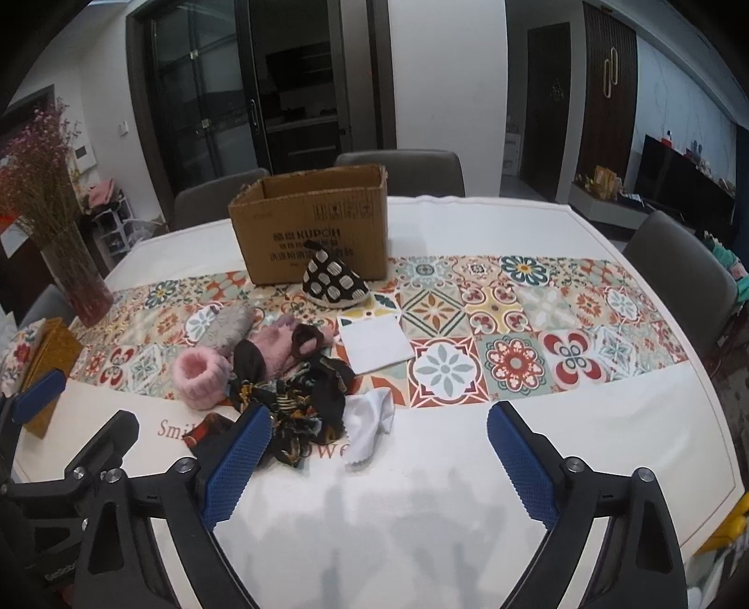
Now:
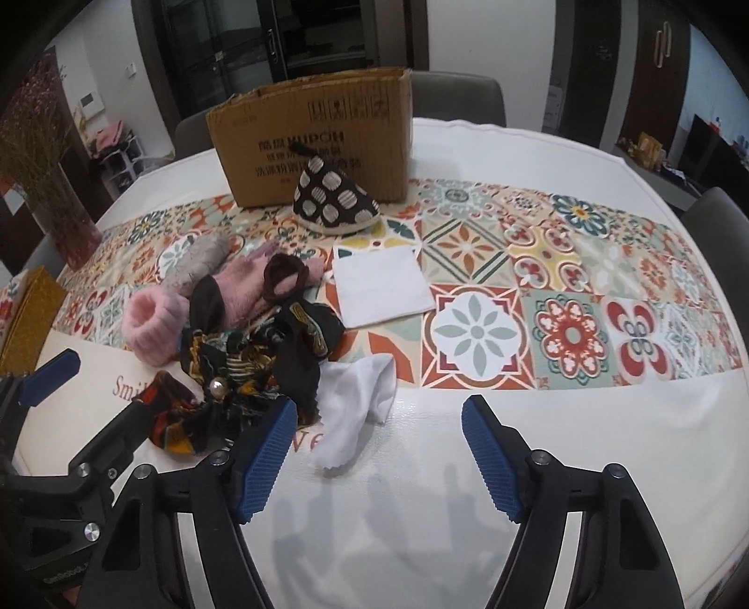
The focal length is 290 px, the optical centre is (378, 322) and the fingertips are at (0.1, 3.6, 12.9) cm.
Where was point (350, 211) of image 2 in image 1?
[348, 291]
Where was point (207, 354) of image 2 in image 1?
[258, 396]
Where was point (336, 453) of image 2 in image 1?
[360, 453]
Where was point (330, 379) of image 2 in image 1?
[350, 406]
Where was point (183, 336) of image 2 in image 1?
[231, 385]
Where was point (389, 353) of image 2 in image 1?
[387, 387]
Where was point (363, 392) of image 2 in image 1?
[375, 411]
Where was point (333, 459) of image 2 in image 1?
[357, 457]
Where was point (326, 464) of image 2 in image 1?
[354, 459]
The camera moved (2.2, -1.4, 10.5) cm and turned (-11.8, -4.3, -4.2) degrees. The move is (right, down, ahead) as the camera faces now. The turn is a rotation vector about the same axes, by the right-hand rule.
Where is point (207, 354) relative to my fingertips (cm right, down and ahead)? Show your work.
Match in image 1: (258, 396)
Lens distortion: too large to triangulate
Estimated depth ~ 18.2 cm
Right of the camera ~ -12.4 cm
Down from the camera ~ 2.3 cm
Offset = (right, down, depth) - fingertips = (-12.4, 2.3, 18.2) - (0.1, 3.6, 12.9) = (-12.5, -1.3, 5.3) cm
Between the fingers? no
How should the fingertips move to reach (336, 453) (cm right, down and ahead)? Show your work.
Match in image 1: (360, 453)
Lens distortion: small
With the camera's turn undone = (360, 453) rotated by (11.8, 4.3, 4.2) degrees = (376, 385)
Parallax in y = 385 - 453 = -68 px
Pixels from centre = 385 - 322 = 63 px
Depth = (focal length * move down - pixels from centre * move ahead) / parallax = (290 * (-1.4) - 63 * 10.5) / (-68) = (-406 - 661.5) / (-68) = -1067.5 / (-68) = 15.7 cm
Right of the camera ~ -2.5 cm
Down from the camera ~ 7.7 cm
Offset = (right, down, depth) - fingertips = (-2.5, 7.7, 15.7) - (0.1, 3.6, 12.9) = (-2.6, 4.1, 2.8) cm
Between the fingers? no
